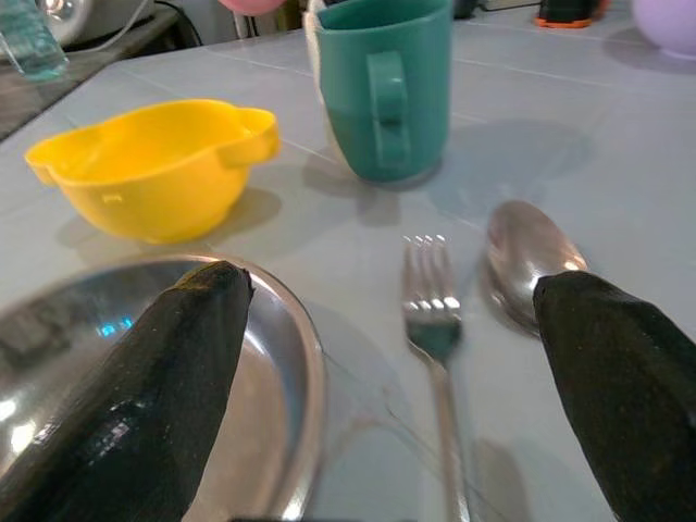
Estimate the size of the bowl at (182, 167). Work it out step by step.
Physical size ~ 10.9 cm
Endpoints: (72, 204), (278, 137)
Apparent size = sqrt((278 - 72)**2 + (204 - 137)**2) = 217 px
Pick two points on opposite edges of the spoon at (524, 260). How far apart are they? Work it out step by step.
Physical size ~ 4.3 cm
Endpoints: (494, 301), (553, 223)
Apparent size = sqrt((553 - 494)**2 + (301 - 223)**2) = 98 px
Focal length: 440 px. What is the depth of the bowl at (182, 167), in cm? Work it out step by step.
Depth = focal length * physical size / apparent size = 440 * 10.9 / 217 = 22.1 cm
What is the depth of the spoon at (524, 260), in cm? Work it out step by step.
Depth = focal length * physical size / apparent size = 440 * 4.3 / 98 = 19.3 cm
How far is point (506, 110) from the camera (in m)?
0.336
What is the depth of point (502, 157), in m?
0.285
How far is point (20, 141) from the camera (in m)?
0.439
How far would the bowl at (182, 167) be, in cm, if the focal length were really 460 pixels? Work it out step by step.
Depth = focal length * physical size / apparent size = 460 * 10.9 / 217 = 23.1 cm
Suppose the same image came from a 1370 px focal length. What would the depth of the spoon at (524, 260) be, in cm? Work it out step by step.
Depth = focal length * physical size / apparent size = 1370 * 4.3 / 98 = 60.1 cm
